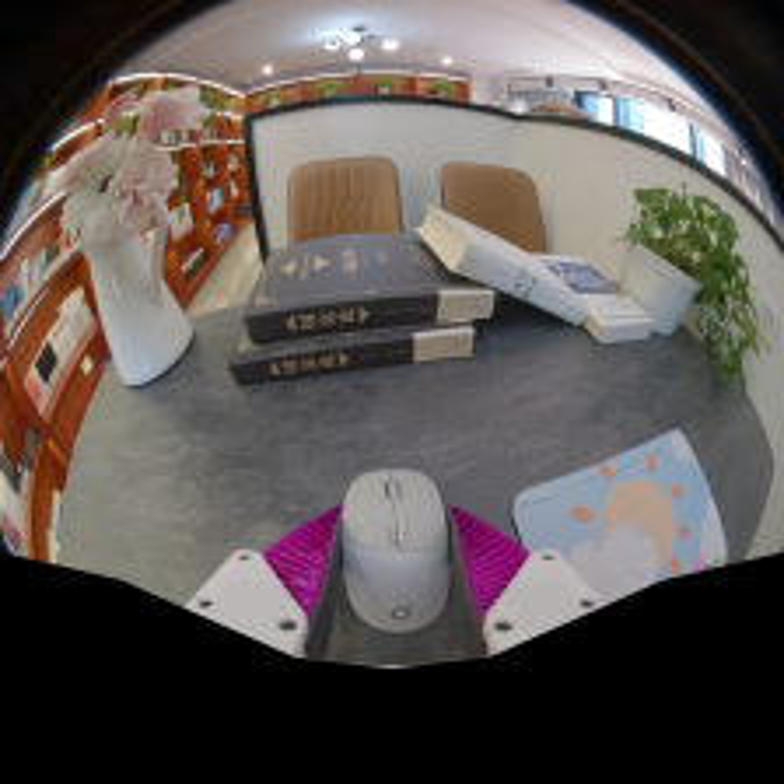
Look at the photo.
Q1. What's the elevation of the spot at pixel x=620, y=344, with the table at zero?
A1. 0mm

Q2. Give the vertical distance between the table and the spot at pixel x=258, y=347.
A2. 34mm

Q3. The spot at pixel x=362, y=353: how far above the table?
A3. 20mm

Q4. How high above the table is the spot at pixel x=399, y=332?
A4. 33mm

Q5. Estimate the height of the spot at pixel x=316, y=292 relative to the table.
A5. 67mm

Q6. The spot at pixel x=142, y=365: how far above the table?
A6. 26mm

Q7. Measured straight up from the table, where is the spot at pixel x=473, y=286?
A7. 64mm

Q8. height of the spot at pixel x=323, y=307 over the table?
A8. 61mm

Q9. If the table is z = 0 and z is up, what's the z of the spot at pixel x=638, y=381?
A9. 0mm

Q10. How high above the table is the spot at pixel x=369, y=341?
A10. 31mm

